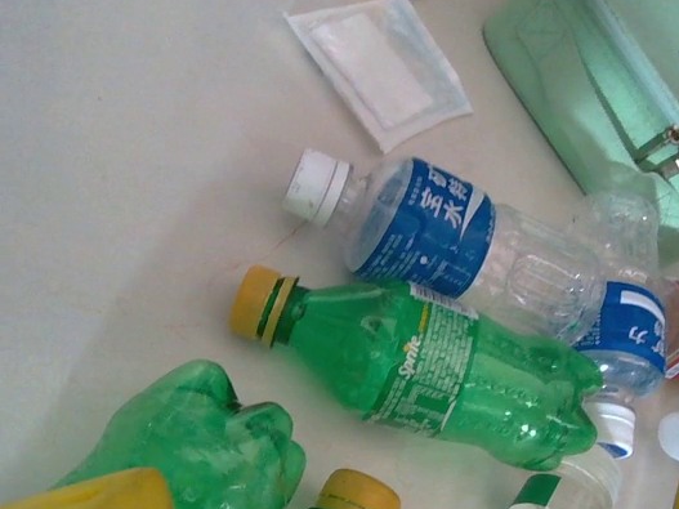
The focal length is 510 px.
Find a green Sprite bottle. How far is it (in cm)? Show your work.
Pixel: (438, 364)
Edge pixels: (233, 305), (585, 413)
Apparent size = √((585 - 233)² + (413 - 305)²) = 368 px
True size ≈ 15.1 cm
Distance = focal length × true size / apparent size = 510 × 15.1 / 368 = 20.9 cm
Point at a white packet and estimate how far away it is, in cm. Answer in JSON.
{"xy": [380, 62], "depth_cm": 31.8}
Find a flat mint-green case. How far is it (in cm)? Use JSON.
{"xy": [657, 112], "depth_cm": 33.1}
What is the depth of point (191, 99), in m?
0.24
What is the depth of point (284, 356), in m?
0.23
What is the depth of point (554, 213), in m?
0.37
